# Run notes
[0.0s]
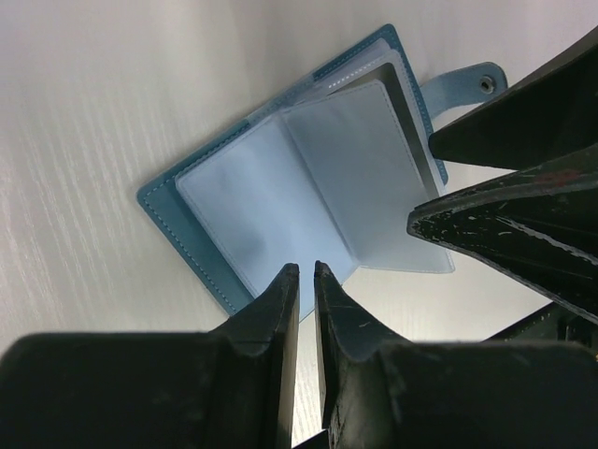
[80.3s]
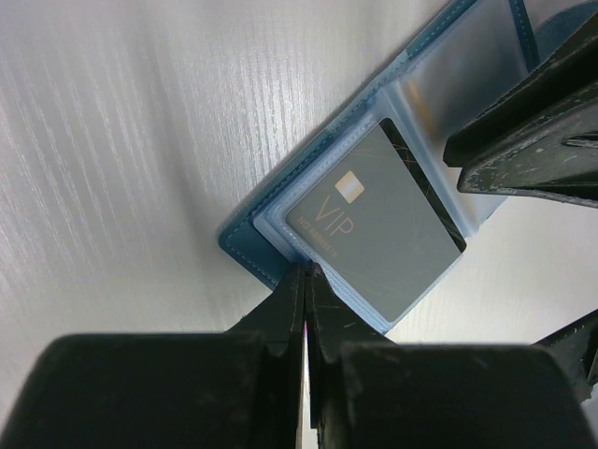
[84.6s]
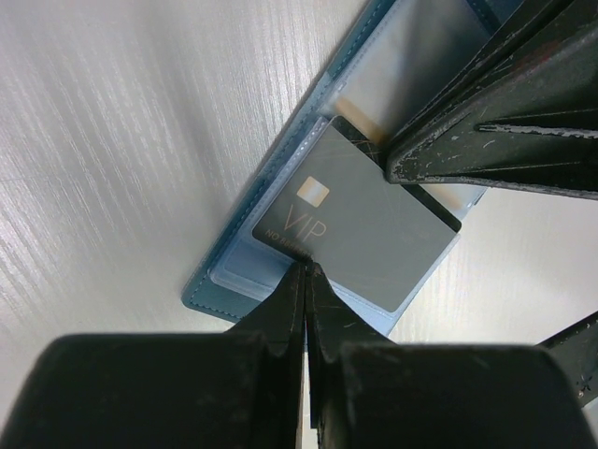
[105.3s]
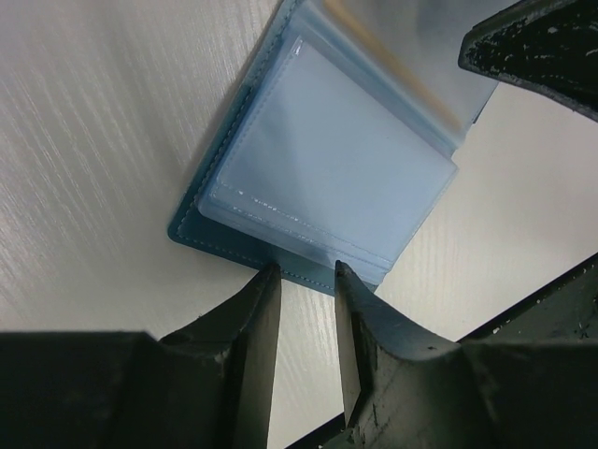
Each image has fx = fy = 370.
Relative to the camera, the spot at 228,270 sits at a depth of 14.3 cm.
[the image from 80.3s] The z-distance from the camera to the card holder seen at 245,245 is 13.6 cm.
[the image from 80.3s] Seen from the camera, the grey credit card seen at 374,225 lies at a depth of 15.1 cm.
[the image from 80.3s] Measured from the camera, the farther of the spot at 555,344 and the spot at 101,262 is the spot at 555,344.
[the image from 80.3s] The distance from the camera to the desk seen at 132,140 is 10.9 cm.
